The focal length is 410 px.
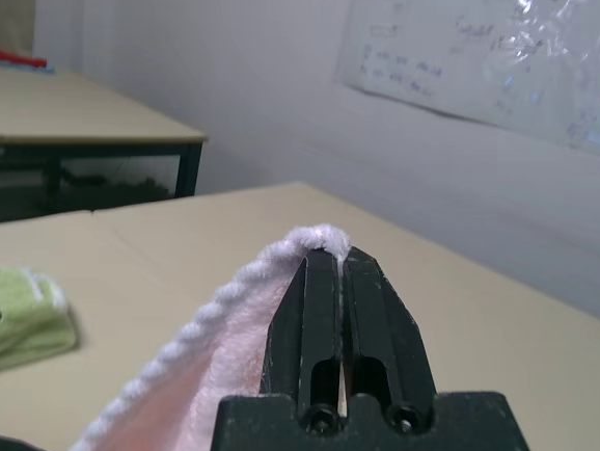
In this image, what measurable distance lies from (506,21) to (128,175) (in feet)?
5.38

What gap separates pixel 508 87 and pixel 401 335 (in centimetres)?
115.4

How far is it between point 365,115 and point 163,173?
38.36 inches

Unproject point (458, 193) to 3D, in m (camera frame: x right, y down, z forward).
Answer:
(0.449, -0.089, 1.163)

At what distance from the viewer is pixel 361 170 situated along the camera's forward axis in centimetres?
131.2

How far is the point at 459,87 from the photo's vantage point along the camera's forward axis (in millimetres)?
1108

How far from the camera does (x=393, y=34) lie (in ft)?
3.85

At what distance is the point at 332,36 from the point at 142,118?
25.88 inches

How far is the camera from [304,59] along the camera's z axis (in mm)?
1350

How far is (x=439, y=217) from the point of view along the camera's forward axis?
120.4 centimetres

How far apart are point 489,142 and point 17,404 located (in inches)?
44.32

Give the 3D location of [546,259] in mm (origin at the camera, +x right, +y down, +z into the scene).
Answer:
(645, 89, 1072)

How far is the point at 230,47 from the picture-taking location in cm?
151.2

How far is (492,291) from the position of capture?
0.76 metres

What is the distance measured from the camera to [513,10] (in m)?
1.01

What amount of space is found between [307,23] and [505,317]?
1078mm

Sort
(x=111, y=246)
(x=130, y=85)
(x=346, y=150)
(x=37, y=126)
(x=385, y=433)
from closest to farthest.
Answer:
(x=385, y=433)
(x=111, y=246)
(x=37, y=126)
(x=346, y=150)
(x=130, y=85)

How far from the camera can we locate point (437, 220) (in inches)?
47.65

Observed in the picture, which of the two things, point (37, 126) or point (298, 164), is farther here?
point (298, 164)

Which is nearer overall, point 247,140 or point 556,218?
point 556,218

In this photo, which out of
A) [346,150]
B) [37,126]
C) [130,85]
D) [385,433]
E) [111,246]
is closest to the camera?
[385,433]

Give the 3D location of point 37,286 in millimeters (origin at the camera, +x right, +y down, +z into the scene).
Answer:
(-266, 62, 407)

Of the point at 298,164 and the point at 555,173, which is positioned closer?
the point at 555,173
